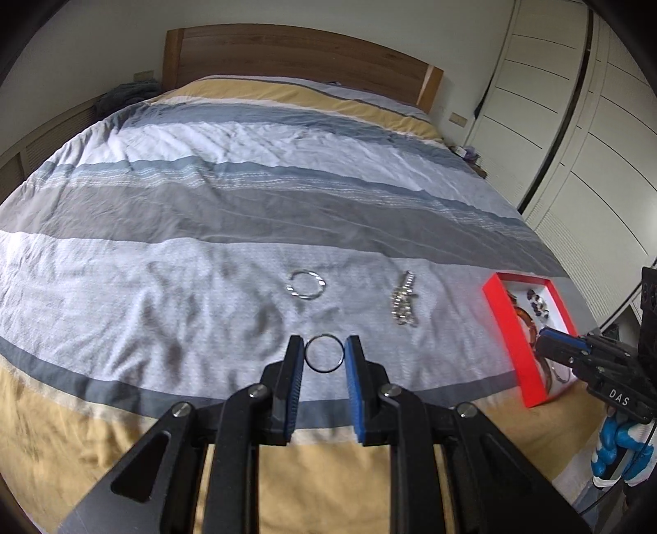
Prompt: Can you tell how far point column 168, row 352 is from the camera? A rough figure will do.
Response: approximately 18cm

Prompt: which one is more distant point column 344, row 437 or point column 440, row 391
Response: point column 440, row 391

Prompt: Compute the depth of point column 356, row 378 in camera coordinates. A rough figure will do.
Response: approximately 8cm

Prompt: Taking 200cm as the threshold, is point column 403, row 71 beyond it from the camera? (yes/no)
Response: no

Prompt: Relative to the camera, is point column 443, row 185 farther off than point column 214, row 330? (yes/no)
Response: yes

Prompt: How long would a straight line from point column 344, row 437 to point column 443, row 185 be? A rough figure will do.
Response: approximately 68cm

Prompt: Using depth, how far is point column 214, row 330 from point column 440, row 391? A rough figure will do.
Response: approximately 22cm

